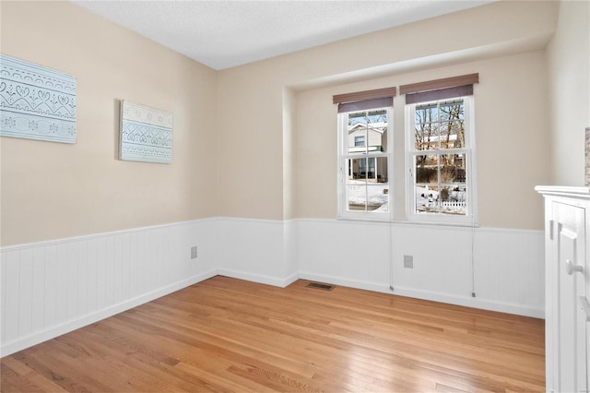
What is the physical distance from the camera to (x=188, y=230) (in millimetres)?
3789

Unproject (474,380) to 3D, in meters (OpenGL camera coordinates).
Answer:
(1.13, -1.16, -1.90)

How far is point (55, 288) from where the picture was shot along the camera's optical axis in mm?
2504

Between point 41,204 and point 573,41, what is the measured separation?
4.14m

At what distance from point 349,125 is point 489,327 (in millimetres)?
2563

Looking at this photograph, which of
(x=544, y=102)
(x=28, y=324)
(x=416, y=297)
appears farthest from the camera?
(x=416, y=297)

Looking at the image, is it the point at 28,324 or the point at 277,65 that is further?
the point at 277,65

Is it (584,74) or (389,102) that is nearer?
(584,74)

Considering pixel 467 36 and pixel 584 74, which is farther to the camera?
pixel 467 36

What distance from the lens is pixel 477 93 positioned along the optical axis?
3.05m

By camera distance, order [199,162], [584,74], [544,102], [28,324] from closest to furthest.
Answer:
1. [584,74]
2. [28,324]
3. [544,102]
4. [199,162]

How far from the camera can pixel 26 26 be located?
7.68 feet

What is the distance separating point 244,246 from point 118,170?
1.77 m

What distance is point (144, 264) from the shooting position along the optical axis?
10.6 feet

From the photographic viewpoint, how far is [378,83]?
354 centimetres

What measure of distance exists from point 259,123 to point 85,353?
293 cm

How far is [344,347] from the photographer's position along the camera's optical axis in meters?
2.31

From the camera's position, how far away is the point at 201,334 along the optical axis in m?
2.53

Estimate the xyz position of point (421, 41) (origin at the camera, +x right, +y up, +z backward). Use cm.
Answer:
(125, 154, -299)

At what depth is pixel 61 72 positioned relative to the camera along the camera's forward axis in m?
2.54

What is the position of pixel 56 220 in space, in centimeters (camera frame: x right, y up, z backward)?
(-199, -20, -253)

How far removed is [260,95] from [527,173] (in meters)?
3.06

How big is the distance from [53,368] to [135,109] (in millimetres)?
2331
